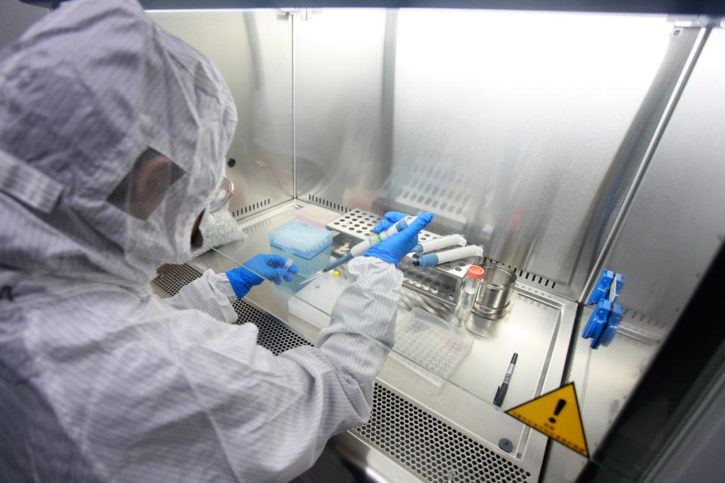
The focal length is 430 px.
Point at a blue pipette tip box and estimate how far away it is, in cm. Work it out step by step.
Location: (303, 245)
Edges: (271, 231), (329, 258)
Span in the image = sqrt((329 - 271)^2 + (258 - 231)^2) = 64 px
Real span ≈ 13.1 cm
Depth = focal length * real span / span in the image = 430 * 13.1 / 64 = 88.0 cm
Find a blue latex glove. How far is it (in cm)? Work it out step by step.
Location: (260, 269)
Edges: (229, 281), (294, 263)
Span in the image = sqrt((294 - 229)^2 + (281 - 263)^2) = 67 px
Real span ≈ 13.3 cm
Depth = focal length * real span / span in the image = 430 * 13.3 / 67 = 85.4 cm
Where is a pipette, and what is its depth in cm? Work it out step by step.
Location: (365, 245)
Edges: (302, 281), (417, 216)
Span in the image = sqrt((417 - 302)^2 + (281 - 216)^2) = 132 px
Real span ≈ 26.3 cm
Depth = focal length * real span / span in the image = 430 * 26.3 / 132 = 85.7 cm
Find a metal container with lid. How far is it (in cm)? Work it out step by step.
Location: (494, 291)
Edges: (486, 318), (502, 266)
Span in the image = sqrt((502 - 486)^2 + (318 - 266)^2) = 54 px
Real span ≈ 10.3 cm
Depth = focal length * real span / span in the image = 430 * 10.3 / 54 = 82.0 cm
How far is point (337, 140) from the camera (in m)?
1.066
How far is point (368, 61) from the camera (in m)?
0.935
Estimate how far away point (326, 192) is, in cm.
114.5
